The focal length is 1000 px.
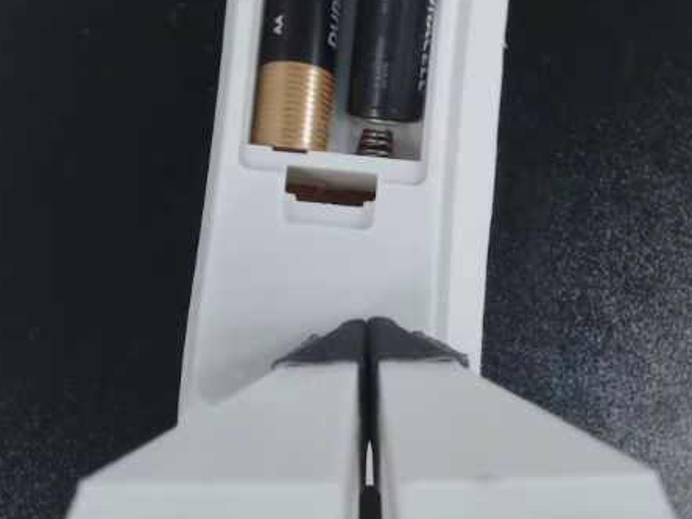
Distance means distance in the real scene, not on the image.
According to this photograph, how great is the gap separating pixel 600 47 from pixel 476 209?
1.82 inches

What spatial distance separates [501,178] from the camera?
0.194 meters

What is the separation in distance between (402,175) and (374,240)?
0.013 metres

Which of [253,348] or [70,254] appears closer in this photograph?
[253,348]

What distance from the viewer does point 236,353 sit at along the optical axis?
6.12 inches

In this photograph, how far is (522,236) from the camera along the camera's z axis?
19.3 centimetres

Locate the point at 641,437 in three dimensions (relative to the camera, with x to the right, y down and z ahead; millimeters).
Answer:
(57, 34, 189)

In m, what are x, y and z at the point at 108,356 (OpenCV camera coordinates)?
(-0.045, 0.018, 0.190)

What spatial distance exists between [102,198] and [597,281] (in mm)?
97

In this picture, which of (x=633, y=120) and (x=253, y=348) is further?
(x=633, y=120)

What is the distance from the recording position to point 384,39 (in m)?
0.169

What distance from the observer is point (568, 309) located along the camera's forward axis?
191 millimetres

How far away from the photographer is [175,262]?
192 mm

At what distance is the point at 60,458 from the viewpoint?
0.188 meters

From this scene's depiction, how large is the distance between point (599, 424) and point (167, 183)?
9.5 centimetres

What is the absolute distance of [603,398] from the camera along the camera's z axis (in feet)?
0.621

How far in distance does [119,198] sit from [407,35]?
65 mm

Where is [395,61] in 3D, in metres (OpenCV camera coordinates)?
(0.008, -0.033, 0.169)

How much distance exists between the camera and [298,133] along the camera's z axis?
17.0 centimetres

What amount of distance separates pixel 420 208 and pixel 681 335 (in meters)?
0.062
